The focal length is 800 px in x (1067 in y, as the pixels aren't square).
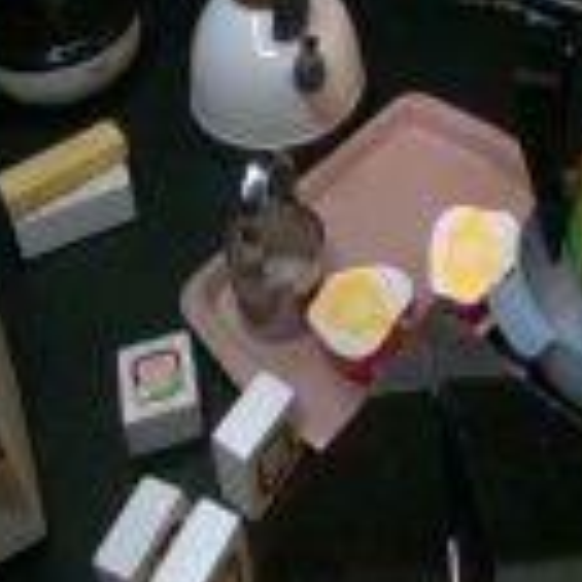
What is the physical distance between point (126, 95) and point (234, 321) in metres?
0.21

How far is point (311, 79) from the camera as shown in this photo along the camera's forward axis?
50.2 cm

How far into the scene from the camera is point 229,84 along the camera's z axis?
0.53m

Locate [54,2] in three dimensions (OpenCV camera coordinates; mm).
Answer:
(-167, -155, 593)

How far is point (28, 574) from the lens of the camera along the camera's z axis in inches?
15.22

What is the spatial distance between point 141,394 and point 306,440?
82mm

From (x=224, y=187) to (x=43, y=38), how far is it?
0.16 metres

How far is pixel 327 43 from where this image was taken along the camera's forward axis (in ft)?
1.73

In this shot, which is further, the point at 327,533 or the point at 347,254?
the point at 347,254

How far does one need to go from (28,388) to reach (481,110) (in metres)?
0.32

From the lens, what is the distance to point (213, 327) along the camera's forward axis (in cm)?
44.9

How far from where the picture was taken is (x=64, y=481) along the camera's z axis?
1.358 ft

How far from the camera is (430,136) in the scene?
1.780ft

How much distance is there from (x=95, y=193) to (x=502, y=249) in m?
0.25

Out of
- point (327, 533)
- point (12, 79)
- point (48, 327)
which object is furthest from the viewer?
point (12, 79)

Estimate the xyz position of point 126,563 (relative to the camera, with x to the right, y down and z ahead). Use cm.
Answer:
(-6.5, 8.2, 33.7)

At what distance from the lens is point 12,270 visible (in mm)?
508

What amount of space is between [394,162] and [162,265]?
0.516 ft

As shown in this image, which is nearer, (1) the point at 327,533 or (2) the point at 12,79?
(1) the point at 327,533

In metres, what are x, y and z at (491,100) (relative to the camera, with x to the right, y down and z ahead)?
(0.145, -0.103, 0.561)

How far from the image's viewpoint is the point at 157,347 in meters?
0.42

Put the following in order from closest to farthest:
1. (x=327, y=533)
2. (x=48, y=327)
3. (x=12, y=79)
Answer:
(x=327, y=533)
(x=48, y=327)
(x=12, y=79)
